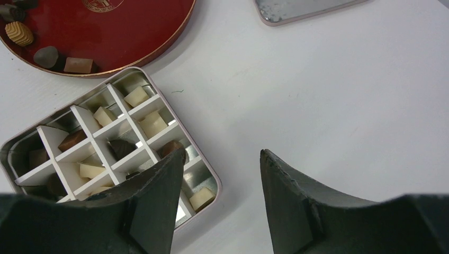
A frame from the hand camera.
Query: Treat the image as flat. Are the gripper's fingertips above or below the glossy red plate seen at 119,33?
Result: below
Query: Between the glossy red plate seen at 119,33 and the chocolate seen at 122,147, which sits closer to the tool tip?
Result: the chocolate
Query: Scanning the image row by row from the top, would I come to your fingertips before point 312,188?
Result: yes
